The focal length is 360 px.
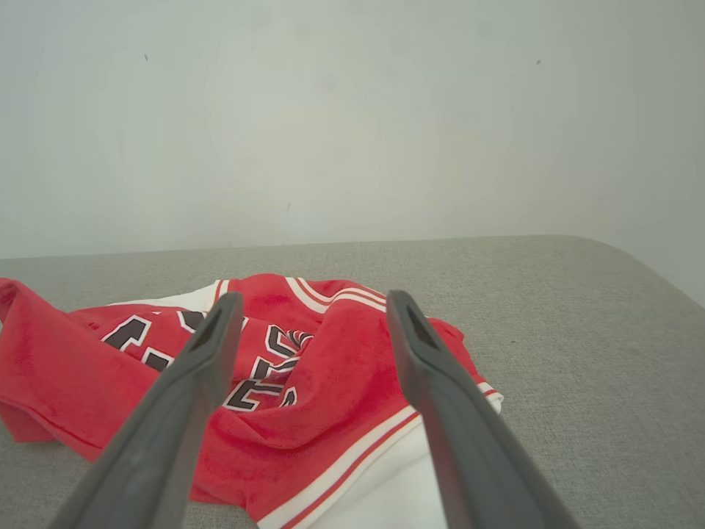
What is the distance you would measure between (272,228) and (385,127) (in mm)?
250

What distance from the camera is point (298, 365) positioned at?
22.8 cm

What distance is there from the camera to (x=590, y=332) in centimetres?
31.0

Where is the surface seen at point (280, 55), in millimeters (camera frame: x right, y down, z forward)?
(-101, -293, 496)

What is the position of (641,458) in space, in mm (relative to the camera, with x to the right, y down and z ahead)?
(169, 113, 216)

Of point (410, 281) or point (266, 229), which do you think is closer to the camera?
point (410, 281)

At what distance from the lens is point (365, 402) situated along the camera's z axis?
0.226m

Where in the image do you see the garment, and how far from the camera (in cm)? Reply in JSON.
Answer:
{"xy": [313, 383], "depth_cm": 22.4}

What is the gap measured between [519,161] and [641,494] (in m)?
0.477

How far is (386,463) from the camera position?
7.94 inches

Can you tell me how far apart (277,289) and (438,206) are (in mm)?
373

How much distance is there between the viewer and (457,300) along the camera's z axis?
1.126 ft

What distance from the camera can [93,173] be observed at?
0.575 metres

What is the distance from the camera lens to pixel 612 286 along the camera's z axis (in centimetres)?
37.4

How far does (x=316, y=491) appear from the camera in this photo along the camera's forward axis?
19.0 cm

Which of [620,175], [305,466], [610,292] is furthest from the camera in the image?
[620,175]

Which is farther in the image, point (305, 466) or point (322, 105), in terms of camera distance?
point (322, 105)

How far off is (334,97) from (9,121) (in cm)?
53.2
